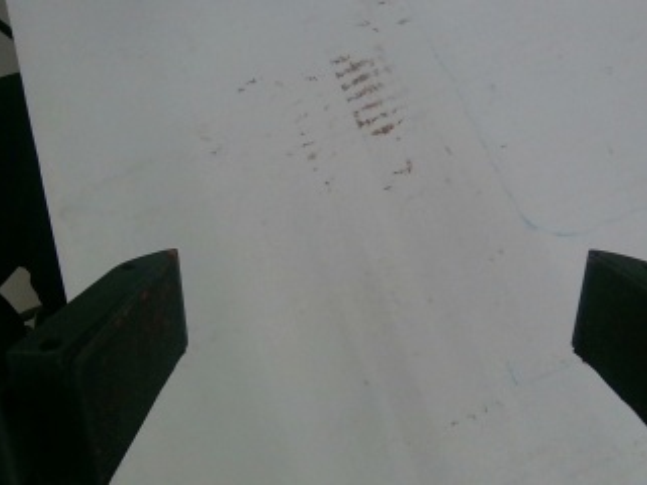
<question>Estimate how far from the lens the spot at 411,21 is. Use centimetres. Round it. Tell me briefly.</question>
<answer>The distance between the lens and the spot at 411,21 is 34 centimetres.</answer>
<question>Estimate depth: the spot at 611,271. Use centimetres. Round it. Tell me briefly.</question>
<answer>The range from the camera to the spot at 611,271 is 8 centimetres.</answer>
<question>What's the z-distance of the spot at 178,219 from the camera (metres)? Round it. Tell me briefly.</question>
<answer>From where the picture was taken, the spot at 178,219 is about 0.30 metres away.</answer>
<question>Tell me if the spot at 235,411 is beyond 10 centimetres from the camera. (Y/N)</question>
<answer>Y</answer>
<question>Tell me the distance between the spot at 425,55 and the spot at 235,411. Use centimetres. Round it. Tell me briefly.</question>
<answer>The distance of the spot at 425,55 from the spot at 235,411 is about 28 centimetres.</answer>
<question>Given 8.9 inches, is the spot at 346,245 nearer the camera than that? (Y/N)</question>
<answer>N</answer>
